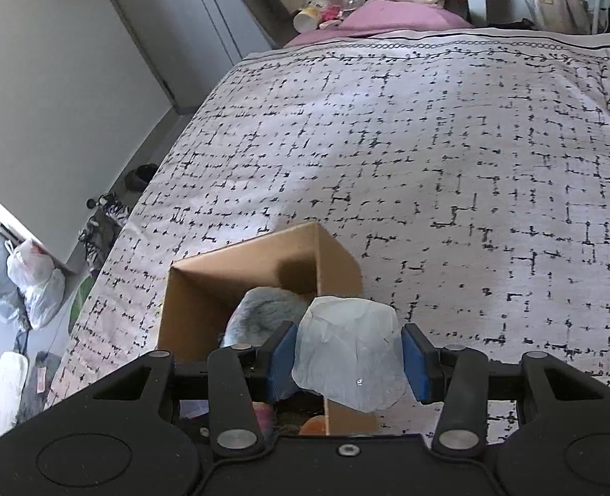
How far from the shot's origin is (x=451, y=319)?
0.293 m

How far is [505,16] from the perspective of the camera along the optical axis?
80.4cm

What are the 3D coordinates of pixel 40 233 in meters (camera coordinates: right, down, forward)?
(-1.006, -0.046, 1.174)

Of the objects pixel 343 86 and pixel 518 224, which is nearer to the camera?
pixel 518 224

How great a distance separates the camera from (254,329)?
273 mm

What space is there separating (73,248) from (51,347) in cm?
39.4

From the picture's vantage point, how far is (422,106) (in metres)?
0.459

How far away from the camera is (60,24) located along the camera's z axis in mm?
1041

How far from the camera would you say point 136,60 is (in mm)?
1434

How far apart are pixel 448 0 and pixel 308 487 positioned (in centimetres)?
94.5

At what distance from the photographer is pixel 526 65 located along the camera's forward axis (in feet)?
1.425

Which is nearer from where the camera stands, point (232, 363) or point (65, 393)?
point (232, 363)

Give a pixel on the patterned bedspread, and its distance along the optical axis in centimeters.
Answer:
[465,158], 37.7 centimeters

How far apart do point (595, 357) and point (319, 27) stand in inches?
32.71

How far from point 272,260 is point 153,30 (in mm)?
1521

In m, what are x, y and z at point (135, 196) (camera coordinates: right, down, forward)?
(-0.691, -0.204, 1.415)

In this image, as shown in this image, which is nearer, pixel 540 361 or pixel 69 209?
pixel 540 361

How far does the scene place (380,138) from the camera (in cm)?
45.3
